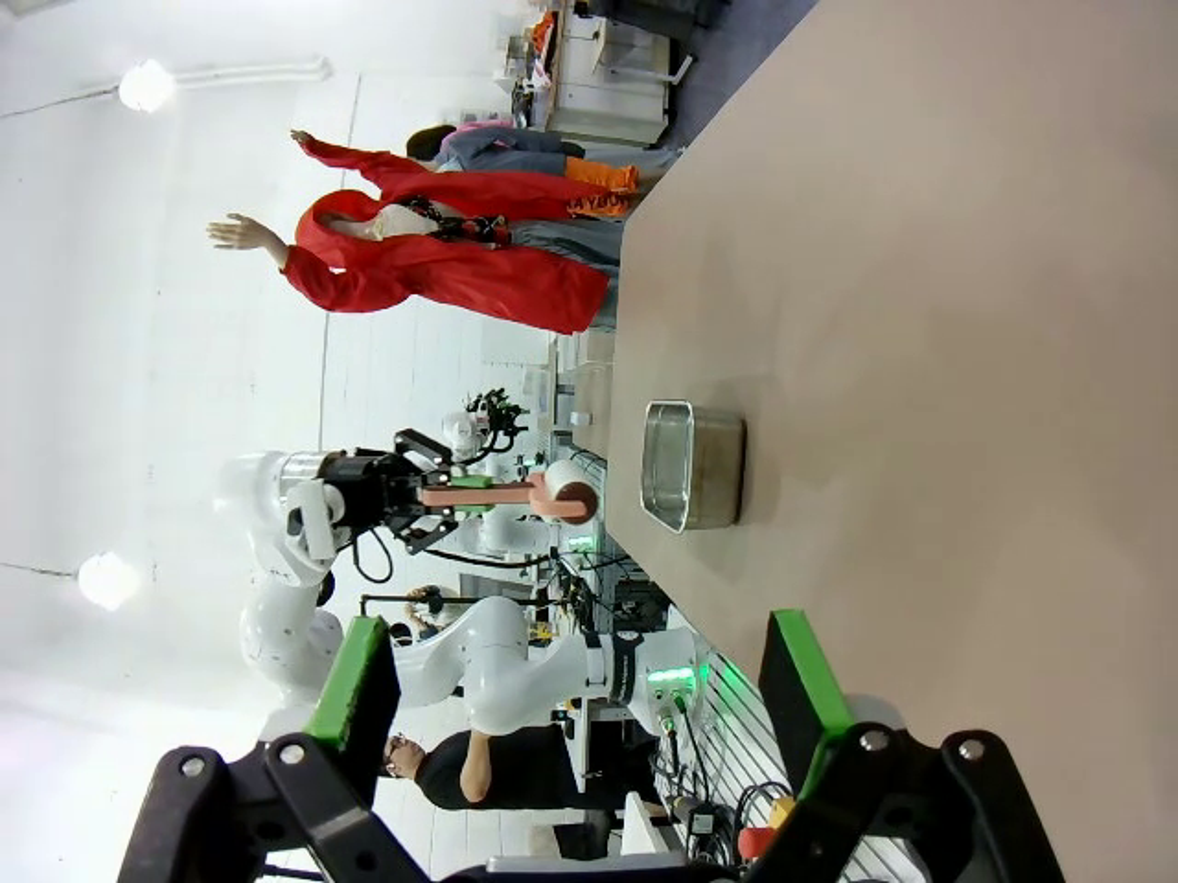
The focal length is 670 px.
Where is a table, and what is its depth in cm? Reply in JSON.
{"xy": [923, 278], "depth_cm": 35.3}
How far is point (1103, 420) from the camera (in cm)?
22.0
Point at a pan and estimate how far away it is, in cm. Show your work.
Location: (696, 466)
Opposite edges: (688, 529), (697, 405)
Apparent size = sqrt((697 - 688)**2 + (529 - 405)**2) = 124 px
Real size ~ 11.6 cm
Distance = focal length * real size / apparent size = 670 * 11.6 / 124 = 62.7 cm
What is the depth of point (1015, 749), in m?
0.25
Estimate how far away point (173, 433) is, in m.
4.17
